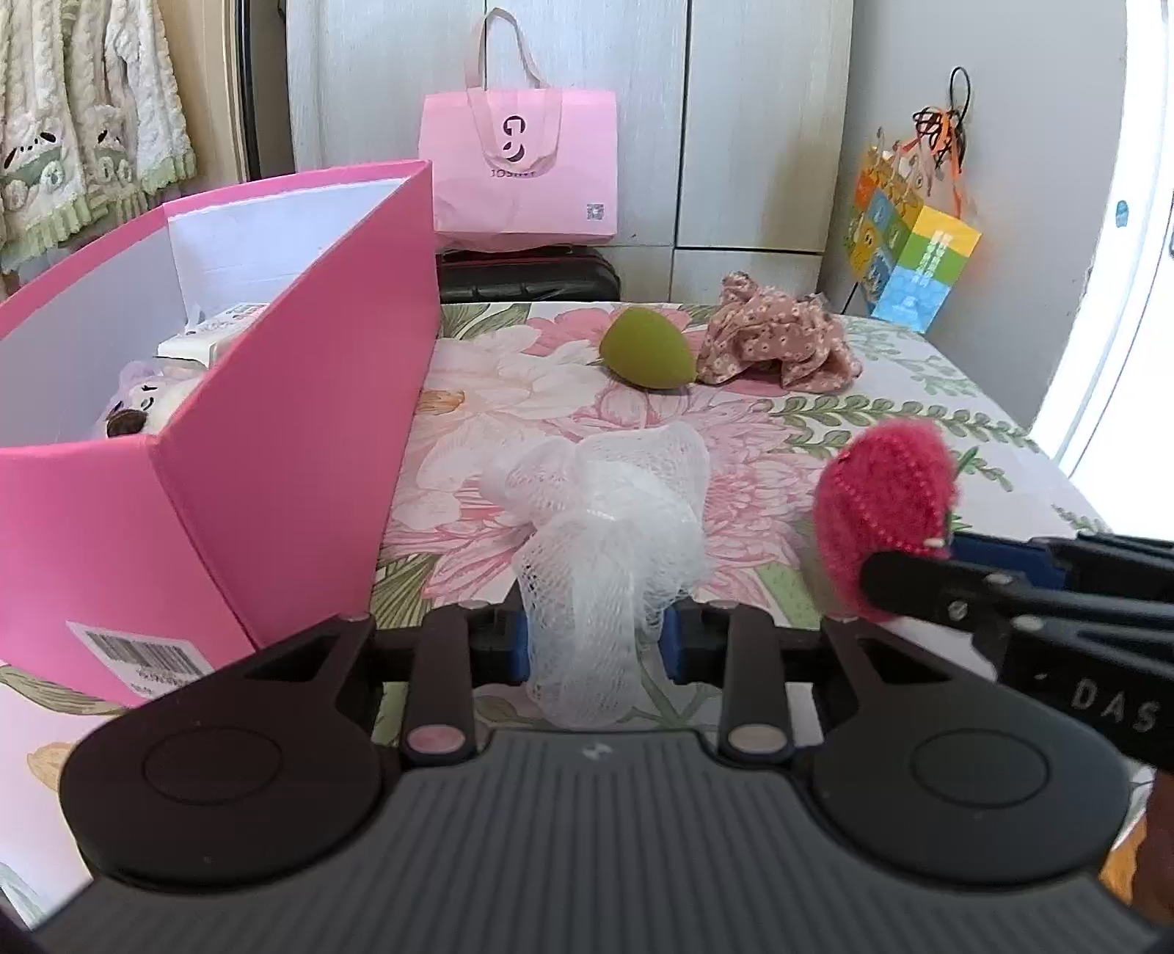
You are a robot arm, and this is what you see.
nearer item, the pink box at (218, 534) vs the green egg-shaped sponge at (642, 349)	pink box
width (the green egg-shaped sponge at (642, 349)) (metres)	0.052
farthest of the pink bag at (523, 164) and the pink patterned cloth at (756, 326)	pink bag
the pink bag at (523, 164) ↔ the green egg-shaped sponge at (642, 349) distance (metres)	0.639
